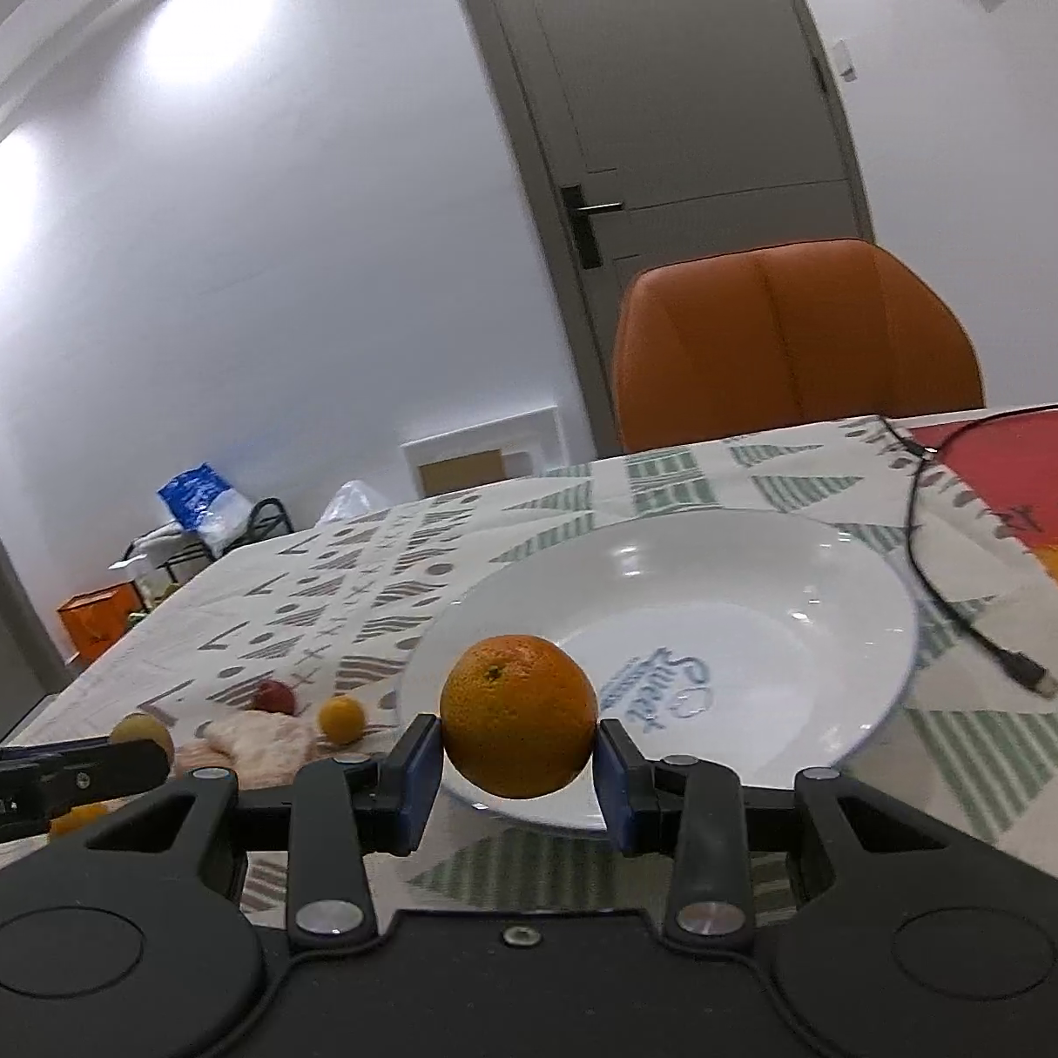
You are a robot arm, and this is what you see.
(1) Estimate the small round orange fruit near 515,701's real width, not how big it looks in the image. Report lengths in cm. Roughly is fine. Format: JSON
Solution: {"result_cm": 3}
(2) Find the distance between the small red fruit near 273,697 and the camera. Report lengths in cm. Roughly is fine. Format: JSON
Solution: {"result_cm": 34}
